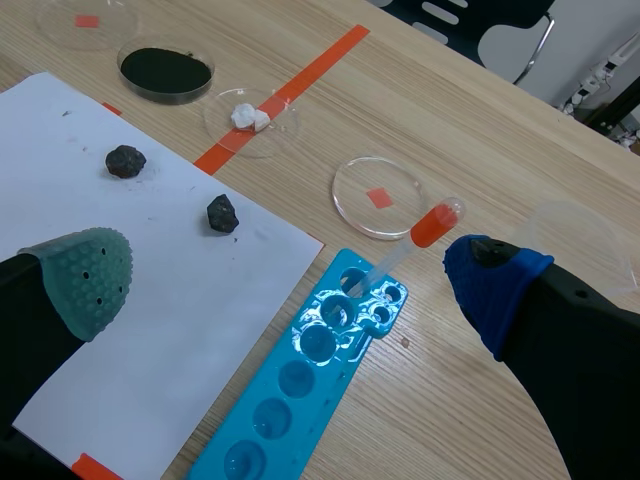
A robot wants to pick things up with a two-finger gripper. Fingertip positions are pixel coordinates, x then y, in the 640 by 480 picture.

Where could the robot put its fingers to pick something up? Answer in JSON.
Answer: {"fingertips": [[92, 171], [159, 159]]}

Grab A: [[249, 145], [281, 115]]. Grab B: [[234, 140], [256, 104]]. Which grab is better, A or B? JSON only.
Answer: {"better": "B", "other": "slips"}

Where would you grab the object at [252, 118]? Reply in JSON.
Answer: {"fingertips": [[208, 113], [291, 129]]}

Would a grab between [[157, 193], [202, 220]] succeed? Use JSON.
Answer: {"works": false, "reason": "finger_hits_object"}

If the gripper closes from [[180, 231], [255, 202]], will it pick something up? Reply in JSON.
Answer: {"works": true}

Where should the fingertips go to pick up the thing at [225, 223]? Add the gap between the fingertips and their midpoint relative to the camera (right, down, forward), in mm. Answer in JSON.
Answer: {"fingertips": [[195, 229], [244, 208]], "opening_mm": 44, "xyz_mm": [-85, -15, 314]}

